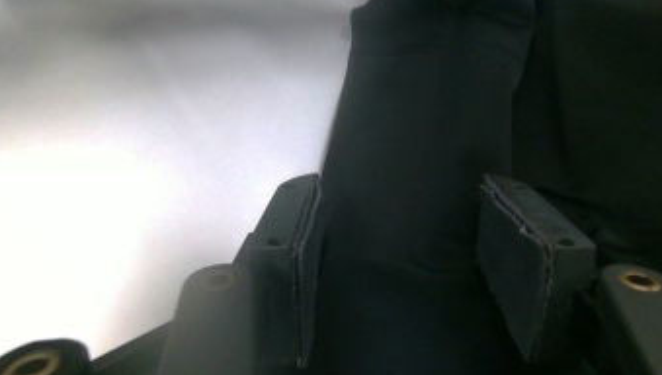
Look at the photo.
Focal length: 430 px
| nearer the camera, the spot at 141,366 or the spot at 596,81 | The spot at 141,366 |
| nearer to lens (the spot at 170,311 / the spot at 282,319) | The spot at 282,319 |
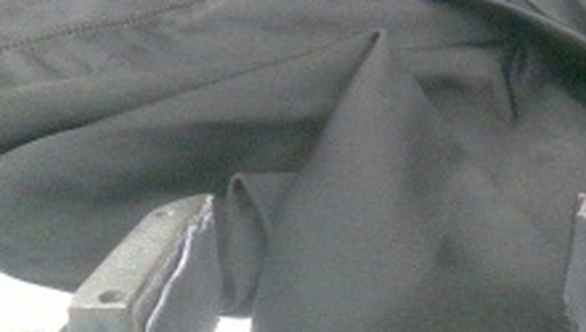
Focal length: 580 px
| nearer the camera, the spot at 568,81 or the spot at 473,304 | The spot at 473,304 |
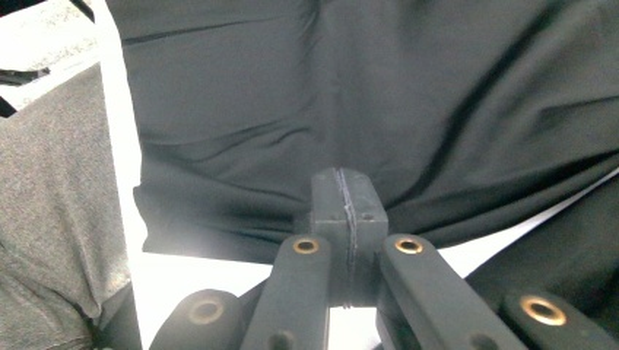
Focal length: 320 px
| nearer the camera, the spot at 47,158 or the spot at 168,98 | The spot at 168,98 |
